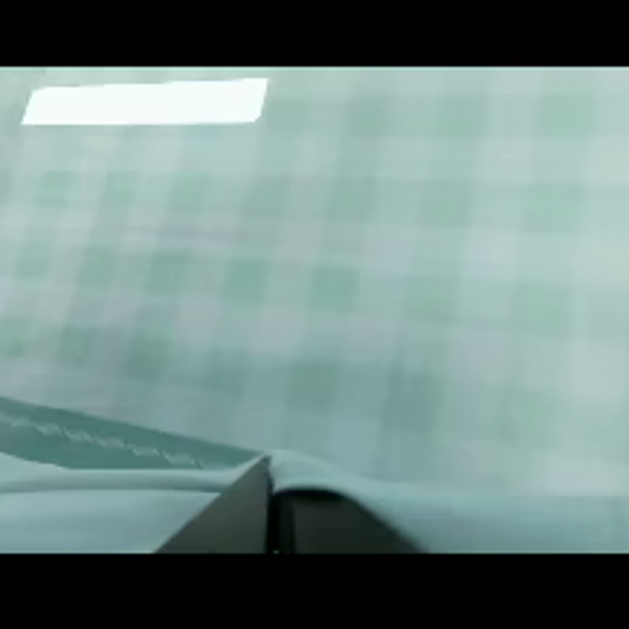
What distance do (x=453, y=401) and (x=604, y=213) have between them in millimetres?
176

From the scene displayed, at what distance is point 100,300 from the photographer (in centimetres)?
60.7

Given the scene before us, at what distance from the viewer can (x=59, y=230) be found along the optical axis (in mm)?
649

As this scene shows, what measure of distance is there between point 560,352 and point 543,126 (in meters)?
0.19

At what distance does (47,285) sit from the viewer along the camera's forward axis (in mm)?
630

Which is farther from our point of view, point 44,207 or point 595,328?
point 44,207

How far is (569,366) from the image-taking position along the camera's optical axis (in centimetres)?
47.5

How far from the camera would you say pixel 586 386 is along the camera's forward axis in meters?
0.47

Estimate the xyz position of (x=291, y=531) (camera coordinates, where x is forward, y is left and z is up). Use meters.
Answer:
(0.161, 0.006, -0.053)

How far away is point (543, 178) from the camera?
53.0cm

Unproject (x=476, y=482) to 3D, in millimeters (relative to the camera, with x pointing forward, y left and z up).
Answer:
(466, -113, -117)

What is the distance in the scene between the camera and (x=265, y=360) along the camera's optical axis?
54.1 centimetres

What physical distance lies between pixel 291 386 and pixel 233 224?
0.16 m

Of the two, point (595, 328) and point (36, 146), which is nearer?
point (595, 328)

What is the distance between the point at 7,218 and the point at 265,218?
0.943ft

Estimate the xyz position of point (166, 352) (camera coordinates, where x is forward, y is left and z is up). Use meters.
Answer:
(0.570, 0.129, -0.033)

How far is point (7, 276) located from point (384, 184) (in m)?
0.38

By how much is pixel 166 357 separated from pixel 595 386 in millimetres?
335

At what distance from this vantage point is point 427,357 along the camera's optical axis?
0.51m

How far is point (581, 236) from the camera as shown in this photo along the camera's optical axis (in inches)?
20.00
